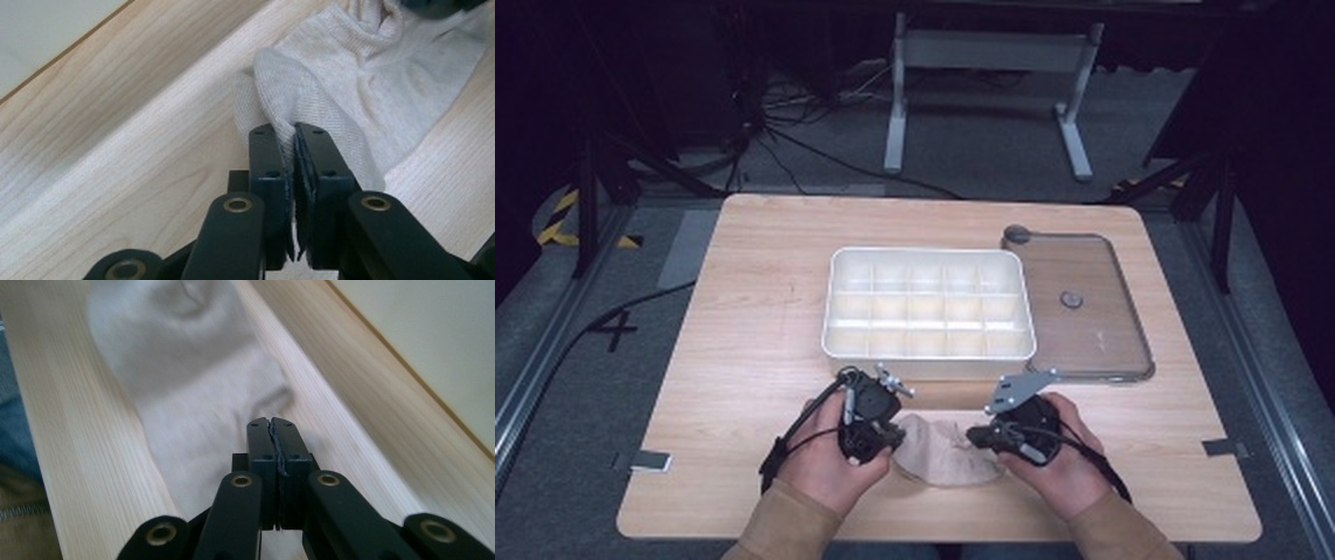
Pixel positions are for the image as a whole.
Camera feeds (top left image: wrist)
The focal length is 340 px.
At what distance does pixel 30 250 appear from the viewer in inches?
5.85

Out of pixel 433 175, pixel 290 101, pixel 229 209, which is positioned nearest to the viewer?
pixel 229 209

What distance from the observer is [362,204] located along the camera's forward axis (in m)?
0.071

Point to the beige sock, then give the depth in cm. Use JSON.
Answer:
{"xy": [373, 73], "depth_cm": 17.1}

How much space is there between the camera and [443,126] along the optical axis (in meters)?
0.174

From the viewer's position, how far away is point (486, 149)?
6.85 inches

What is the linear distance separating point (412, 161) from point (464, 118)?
4.0 cm

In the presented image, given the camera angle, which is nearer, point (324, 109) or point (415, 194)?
point (324, 109)

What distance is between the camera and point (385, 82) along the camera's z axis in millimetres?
171

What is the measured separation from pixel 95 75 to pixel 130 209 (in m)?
0.067

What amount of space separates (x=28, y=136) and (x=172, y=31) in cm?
8.3

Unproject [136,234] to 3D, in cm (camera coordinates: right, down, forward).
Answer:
(-5.0, 4.3, 15.3)

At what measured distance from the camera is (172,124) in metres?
0.164

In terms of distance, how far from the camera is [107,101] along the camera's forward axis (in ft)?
0.535

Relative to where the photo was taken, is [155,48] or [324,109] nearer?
[324,109]

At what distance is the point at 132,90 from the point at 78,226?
0.067 metres

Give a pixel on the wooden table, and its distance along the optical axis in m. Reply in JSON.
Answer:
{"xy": [90, 164], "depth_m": 0.157}

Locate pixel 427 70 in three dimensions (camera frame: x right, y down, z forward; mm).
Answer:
(95, -36, 174)

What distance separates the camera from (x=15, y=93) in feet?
0.527
